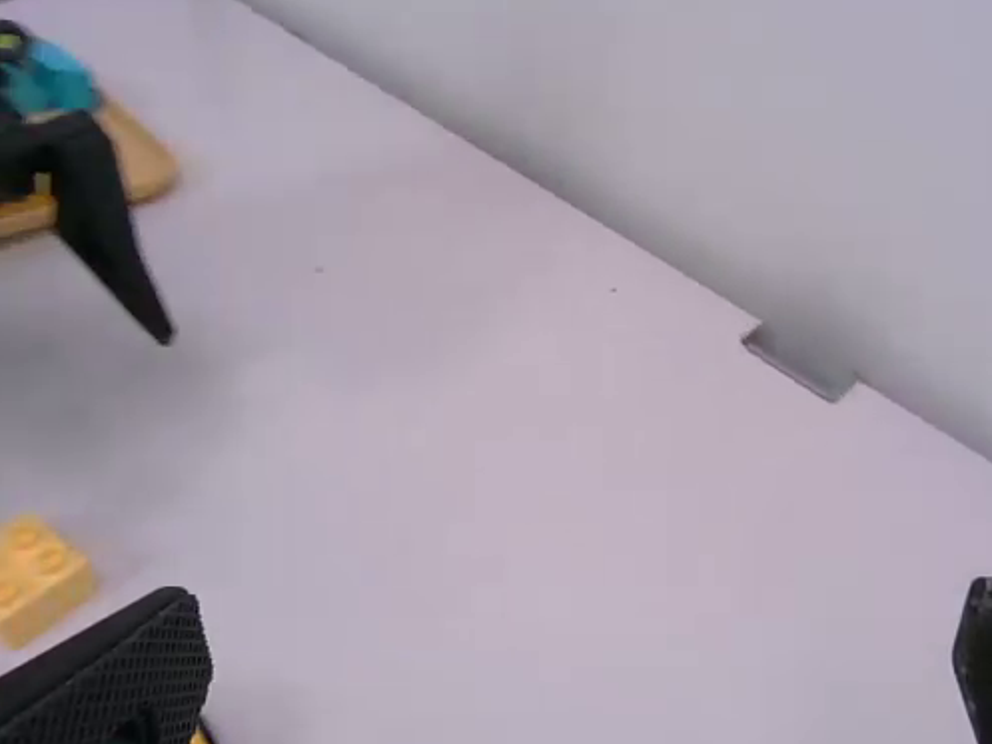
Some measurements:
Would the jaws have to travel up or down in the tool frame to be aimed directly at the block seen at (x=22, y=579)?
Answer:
down
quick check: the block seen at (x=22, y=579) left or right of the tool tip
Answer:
left
